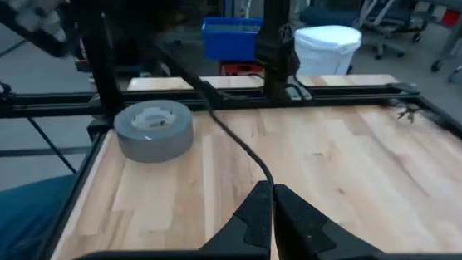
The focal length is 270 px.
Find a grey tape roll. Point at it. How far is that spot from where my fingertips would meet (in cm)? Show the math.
Where the fingertips would meet: at (273, 193), depth ≈ 10.9 cm
Grey tape roll: at (159, 138), depth ≈ 43.6 cm
Forward = object depth - fingertip depth = 43.6 - 10.9 = 32.7 cm
Right of the fingertips ≈ -15.2 cm
Down from the fingertips ≈ -3.4 cm
Straight-line distance = √(forward² + right² + down²) = √(32.7² + (-15.2)² + (-3.4)²) = 36.2 cm
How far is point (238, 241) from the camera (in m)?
0.061
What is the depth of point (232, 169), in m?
0.457
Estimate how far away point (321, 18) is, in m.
2.479
